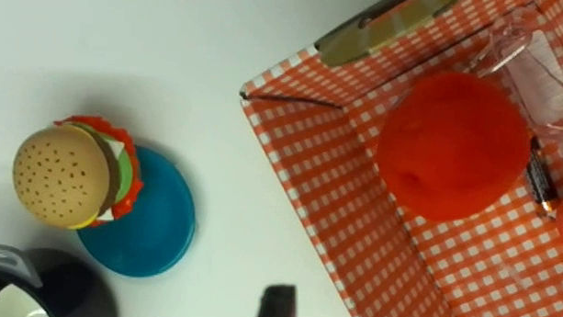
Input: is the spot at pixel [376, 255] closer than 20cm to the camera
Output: nope
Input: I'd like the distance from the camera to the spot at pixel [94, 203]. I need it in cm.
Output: 45.8cm
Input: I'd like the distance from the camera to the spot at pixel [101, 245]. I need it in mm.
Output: 519mm
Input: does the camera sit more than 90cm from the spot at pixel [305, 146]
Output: nope
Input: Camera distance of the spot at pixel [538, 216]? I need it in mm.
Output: 394mm
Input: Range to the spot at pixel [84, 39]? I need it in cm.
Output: 50.8cm
